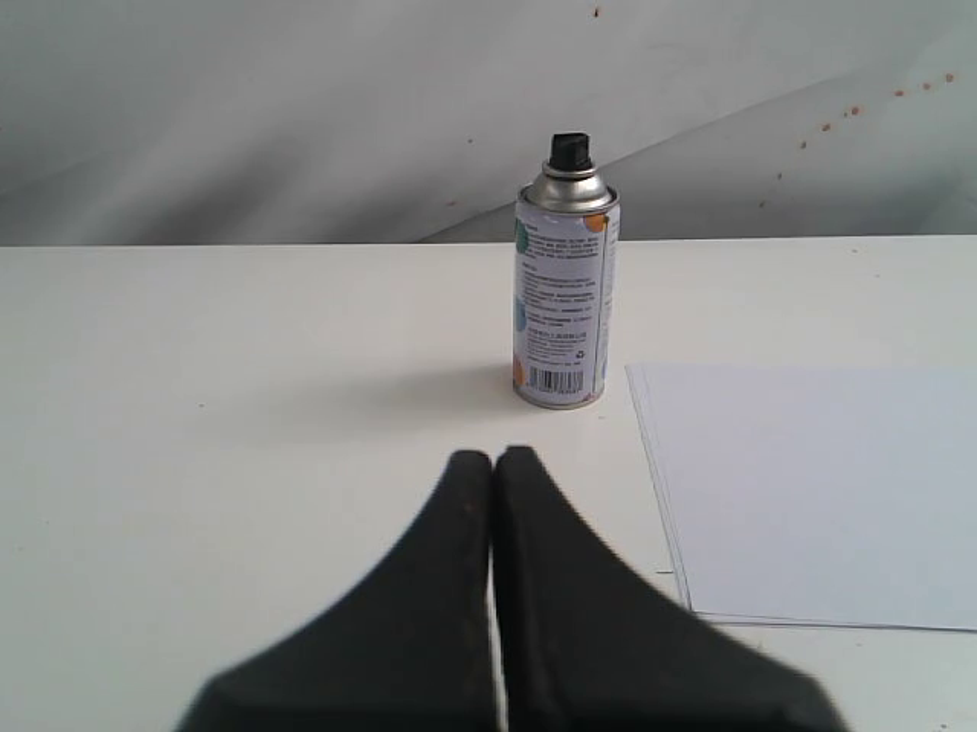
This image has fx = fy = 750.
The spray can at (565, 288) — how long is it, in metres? I make the spray can at (565, 288) about 0.166 metres.
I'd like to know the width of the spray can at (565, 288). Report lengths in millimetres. That'd be about 58 millimetres.
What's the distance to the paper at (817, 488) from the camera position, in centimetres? Approximately 40.1 centimetres.
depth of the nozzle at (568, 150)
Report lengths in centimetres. It's 41.7 centimetres away.
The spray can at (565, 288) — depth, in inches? The spray can at (565, 288) sits about 17.2 inches away.
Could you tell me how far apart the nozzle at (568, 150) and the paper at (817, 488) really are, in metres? approx 0.226 metres
